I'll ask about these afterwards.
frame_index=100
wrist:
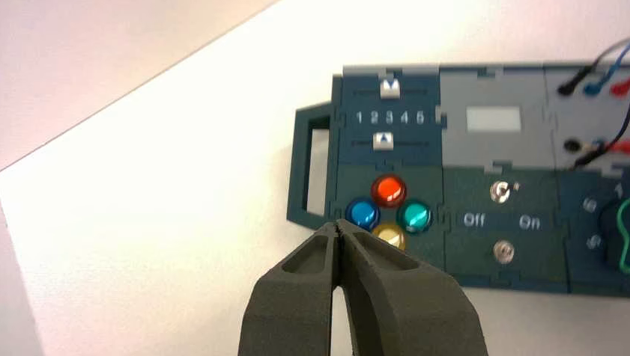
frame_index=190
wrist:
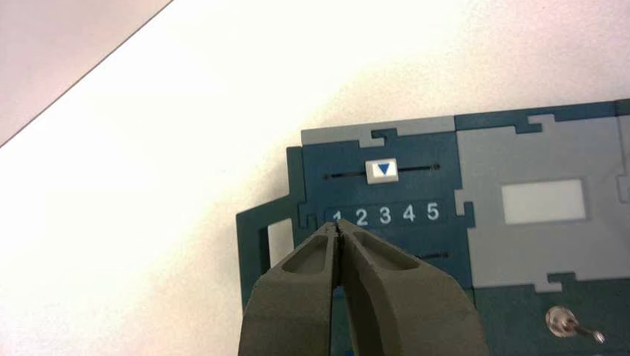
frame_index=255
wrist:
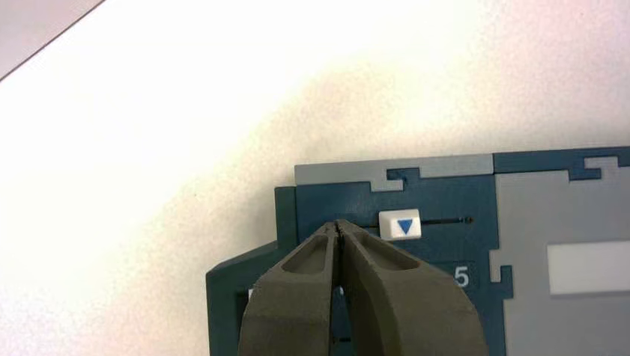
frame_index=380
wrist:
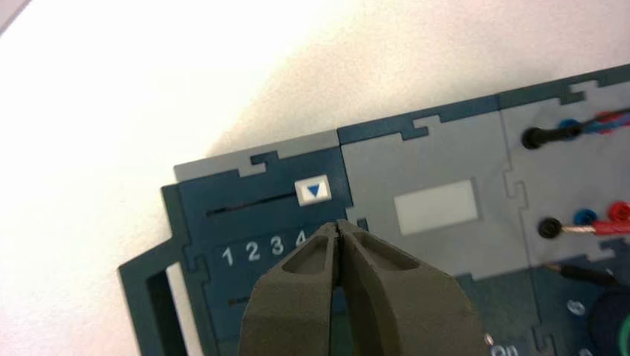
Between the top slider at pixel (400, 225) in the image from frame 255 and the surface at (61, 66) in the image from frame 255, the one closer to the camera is the top slider at pixel (400, 225) in the image from frame 255.
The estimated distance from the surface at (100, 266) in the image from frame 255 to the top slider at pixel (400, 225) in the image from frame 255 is 0.234 m.
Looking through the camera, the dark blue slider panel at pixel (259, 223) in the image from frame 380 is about 0.192 m away.
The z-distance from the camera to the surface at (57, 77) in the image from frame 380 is 0.270 m.
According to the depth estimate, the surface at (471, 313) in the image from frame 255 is 0.070 m from the camera.
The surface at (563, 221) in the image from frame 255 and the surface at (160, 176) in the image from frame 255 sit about 0.260 m from each other.
